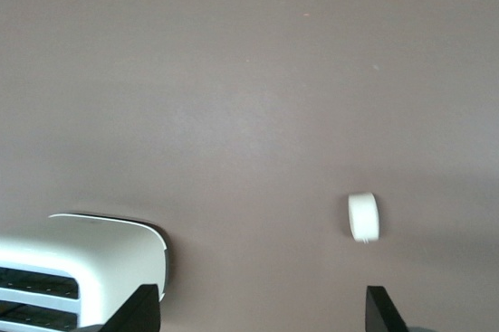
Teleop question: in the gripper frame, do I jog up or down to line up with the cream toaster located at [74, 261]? You'd move down.
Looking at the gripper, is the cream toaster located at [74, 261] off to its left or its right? Left, I think.
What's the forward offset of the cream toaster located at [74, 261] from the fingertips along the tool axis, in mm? Estimated 229 mm.
